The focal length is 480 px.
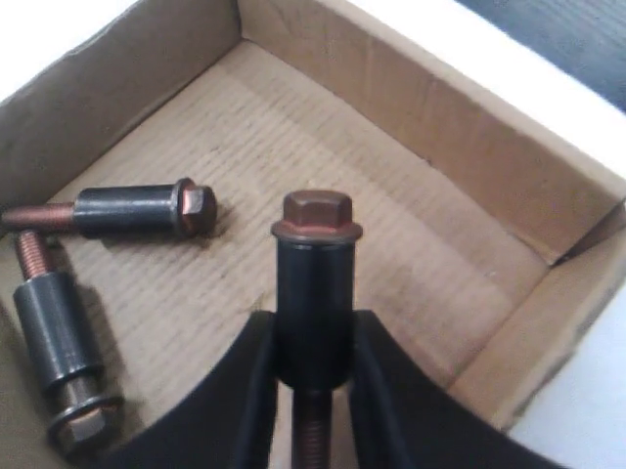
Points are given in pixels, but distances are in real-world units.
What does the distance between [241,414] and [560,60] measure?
175 millimetres

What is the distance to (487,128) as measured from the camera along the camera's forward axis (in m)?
0.135

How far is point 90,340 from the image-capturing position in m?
0.145

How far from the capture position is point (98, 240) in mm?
170

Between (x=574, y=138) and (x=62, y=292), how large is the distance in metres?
0.177

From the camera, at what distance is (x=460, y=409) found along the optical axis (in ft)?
0.249

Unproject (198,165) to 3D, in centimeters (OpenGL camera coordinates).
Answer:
(-4.3, 1.7, -17.8)

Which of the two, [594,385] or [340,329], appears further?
[594,385]

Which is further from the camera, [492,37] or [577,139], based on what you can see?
[492,37]

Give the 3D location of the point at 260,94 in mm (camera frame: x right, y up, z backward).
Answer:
(-21, 46, -188)

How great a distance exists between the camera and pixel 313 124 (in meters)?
0.180

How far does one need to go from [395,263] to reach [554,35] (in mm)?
112

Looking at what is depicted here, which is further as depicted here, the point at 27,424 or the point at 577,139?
the point at 577,139

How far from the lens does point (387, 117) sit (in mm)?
167

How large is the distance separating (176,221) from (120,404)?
55 mm

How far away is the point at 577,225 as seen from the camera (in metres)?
0.132

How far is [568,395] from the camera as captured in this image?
13.8 centimetres
